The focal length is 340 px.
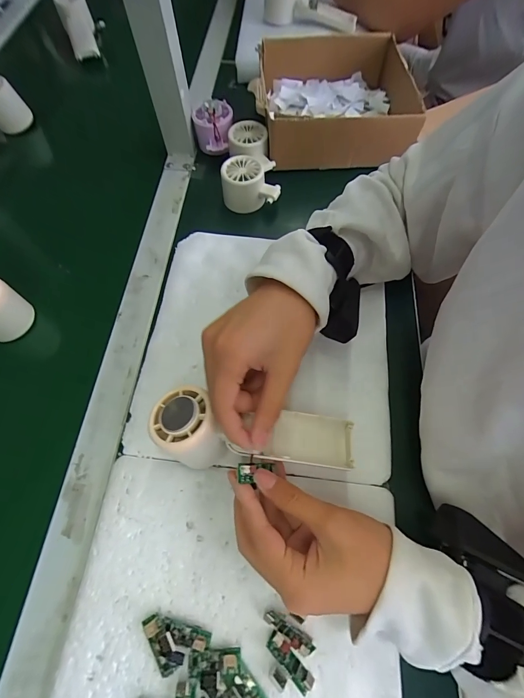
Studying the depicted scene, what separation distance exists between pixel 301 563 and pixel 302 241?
23.2cm

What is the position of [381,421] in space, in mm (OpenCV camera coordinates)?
(114, 70, 322)

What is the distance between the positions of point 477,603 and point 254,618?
0.16 meters

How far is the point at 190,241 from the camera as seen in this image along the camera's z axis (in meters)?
0.42

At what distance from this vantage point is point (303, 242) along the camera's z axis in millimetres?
269

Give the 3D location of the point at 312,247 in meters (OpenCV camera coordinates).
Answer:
(0.041, -0.082, 0.271)

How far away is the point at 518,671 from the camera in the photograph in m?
0.20

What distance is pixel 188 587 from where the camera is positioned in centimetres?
26.6

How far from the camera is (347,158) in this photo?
464 mm

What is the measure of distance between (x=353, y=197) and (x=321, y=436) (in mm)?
230

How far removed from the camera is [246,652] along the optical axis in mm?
248

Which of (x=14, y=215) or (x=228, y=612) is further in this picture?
(x=14, y=215)

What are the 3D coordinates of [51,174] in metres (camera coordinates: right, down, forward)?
(-0.388, -0.323, 0.620)

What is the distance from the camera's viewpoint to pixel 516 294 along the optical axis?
202mm

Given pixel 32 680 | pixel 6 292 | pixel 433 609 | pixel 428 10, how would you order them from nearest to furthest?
pixel 433 609, pixel 32 680, pixel 6 292, pixel 428 10

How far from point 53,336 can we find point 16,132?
0.37 metres

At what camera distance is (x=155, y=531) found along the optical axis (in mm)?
283

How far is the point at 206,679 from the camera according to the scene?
0.749 ft

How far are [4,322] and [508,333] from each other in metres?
0.45

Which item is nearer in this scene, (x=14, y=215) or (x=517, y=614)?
(x=517, y=614)

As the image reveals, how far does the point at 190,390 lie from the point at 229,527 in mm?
121

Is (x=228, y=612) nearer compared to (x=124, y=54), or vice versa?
(x=228, y=612)

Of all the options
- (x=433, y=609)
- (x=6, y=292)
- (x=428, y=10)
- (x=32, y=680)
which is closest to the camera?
(x=433, y=609)
